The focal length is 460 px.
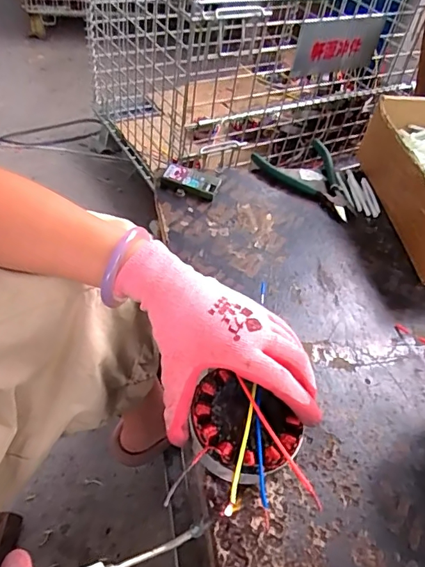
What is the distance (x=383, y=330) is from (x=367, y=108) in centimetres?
99.6

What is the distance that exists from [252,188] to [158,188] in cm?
11.7

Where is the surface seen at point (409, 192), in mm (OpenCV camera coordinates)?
(221, -102, 514)

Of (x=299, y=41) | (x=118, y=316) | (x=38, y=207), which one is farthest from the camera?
(x=299, y=41)

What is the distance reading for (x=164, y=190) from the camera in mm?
545

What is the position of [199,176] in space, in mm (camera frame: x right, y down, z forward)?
(-16, -129, 554)

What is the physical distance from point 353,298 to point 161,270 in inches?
9.11

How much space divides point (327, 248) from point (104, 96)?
3.714 ft

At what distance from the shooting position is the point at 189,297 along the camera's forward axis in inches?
13.28

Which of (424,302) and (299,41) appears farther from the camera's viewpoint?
(299,41)

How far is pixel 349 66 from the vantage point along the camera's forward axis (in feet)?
3.749

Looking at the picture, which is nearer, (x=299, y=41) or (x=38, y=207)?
(x=38, y=207)

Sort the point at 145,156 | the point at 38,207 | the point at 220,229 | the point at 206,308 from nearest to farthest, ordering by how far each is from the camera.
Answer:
the point at 206,308, the point at 38,207, the point at 220,229, the point at 145,156

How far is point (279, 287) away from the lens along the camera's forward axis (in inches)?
18.63

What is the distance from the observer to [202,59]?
106.0cm

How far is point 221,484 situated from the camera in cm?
34.6

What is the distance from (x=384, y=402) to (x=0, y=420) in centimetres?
35.2

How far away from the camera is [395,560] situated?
32.6cm

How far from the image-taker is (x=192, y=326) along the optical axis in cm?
33.0

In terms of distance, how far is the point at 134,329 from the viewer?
0.504 meters

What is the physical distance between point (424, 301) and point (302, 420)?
23.5 cm

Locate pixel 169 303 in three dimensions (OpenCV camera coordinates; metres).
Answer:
(-0.031, 0.015, 0.336)

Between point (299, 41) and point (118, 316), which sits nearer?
point (118, 316)
